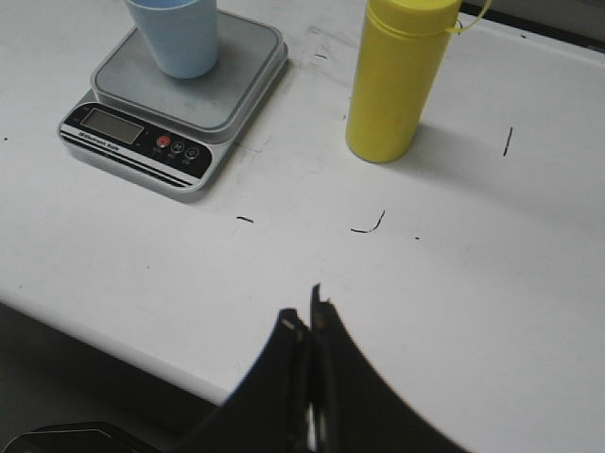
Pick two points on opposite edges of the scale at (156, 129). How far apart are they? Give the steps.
True span ≈ 14.7 cm
Opposite edges: (112, 52), (239, 133)
Span in pixels = sqrt((239 - 112)^2 + (133 - 52)^2) = 151 px
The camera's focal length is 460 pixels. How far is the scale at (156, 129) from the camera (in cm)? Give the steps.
Depth = focal length * true span / span in pixels = 460 * 14.7 / 151 = 44.8 cm
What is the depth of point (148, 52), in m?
0.442
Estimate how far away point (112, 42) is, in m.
0.501
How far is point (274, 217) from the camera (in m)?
0.403
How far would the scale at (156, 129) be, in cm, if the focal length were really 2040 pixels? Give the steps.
Depth = focal length * true span / span in pixels = 2040 * 14.7 / 151 = 198.6 cm
